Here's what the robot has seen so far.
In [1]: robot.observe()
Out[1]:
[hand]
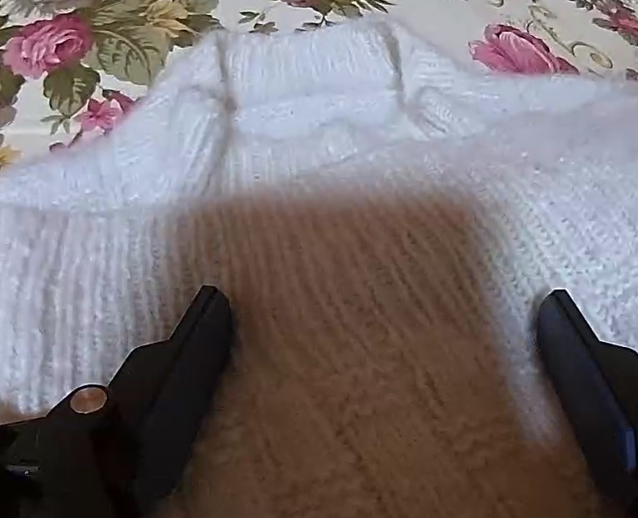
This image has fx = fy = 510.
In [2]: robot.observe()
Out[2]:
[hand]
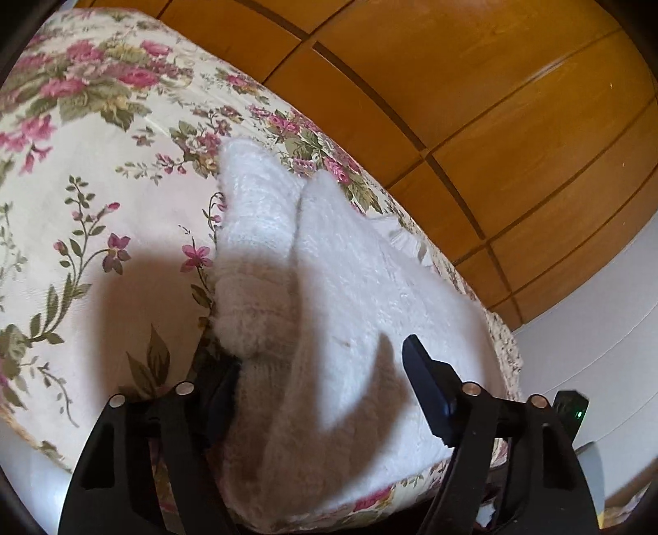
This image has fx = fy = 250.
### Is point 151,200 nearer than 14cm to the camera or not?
Yes.

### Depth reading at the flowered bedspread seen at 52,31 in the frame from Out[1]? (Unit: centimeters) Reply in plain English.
It's about 23cm away.

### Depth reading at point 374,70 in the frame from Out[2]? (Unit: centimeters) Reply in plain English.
Its depth is about 40cm.

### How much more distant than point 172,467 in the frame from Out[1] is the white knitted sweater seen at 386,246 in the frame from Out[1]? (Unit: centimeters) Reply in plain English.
Estimated 5cm.

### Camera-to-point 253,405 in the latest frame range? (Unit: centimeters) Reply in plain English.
I'd estimate 8cm.

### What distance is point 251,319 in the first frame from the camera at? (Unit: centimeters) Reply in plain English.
Around 12cm.

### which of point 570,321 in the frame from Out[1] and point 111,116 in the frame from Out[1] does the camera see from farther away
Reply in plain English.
Point 111,116 in the frame from Out[1] lies farther out.

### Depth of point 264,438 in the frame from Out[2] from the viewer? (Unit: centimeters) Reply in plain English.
Maybe 7cm.

